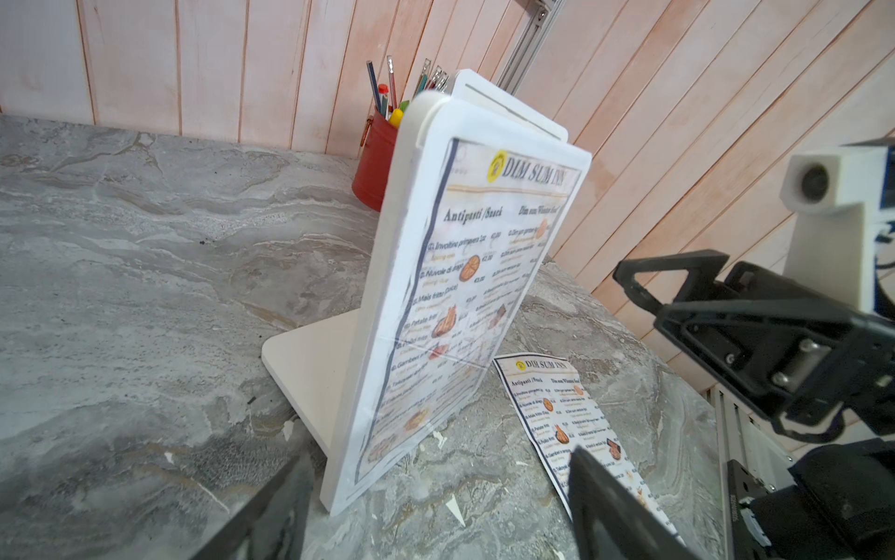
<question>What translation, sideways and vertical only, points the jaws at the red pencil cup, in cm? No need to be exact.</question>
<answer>10cm left / 2cm up.</answer>
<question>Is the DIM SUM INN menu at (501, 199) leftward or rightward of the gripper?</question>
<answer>Right.</answer>
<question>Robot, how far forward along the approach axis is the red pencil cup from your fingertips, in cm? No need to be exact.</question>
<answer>40cm.</answer>
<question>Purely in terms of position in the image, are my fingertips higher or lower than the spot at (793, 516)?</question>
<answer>Higher.</answer>
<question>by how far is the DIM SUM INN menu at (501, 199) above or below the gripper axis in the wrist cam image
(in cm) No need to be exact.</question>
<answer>6cm up.</answer>
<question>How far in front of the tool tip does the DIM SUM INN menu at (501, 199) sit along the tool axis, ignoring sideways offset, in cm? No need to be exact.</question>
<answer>8cm.</answer>
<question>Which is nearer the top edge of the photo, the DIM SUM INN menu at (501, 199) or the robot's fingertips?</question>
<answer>The DIM SUM INN menu at (501, 199).</answer>
